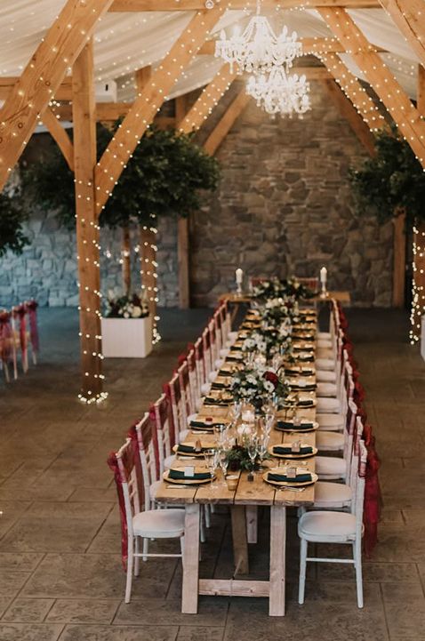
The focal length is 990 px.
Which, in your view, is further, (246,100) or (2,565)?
(246,100)

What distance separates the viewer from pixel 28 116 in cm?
687

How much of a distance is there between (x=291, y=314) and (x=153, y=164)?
104 inches

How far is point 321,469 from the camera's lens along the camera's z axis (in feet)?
23.4

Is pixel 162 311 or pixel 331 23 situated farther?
pixel 162 311

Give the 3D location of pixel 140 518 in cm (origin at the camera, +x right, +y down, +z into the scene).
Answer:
(-45, 124, 616)

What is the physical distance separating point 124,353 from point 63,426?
3.74 meters

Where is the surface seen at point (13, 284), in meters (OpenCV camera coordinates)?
(-3.86, -0.71, 19.19)

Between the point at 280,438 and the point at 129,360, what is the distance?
6725 millimetres

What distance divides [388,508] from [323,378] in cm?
296

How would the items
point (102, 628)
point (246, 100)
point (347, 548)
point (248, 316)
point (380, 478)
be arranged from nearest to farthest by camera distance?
point (102, 628) < point (347, 548) < point (380, 478) < point (248, 316) < point (246, 100)

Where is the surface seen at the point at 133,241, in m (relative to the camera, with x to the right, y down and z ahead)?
(-1.51, -1.51, 18.89)

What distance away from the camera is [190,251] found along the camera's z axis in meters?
18.8

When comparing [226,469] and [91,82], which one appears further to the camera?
[91,82]

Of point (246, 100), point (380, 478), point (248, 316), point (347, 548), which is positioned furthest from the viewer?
point (246, 100)

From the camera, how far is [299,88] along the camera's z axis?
37.1 feet

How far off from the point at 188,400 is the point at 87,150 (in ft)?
10.3

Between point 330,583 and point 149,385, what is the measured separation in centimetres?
610

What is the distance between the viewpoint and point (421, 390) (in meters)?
11.5

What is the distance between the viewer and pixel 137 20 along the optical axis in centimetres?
1133

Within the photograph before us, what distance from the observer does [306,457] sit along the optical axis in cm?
646

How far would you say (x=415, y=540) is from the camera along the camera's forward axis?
6.83 meters

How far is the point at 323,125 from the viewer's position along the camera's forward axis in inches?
717
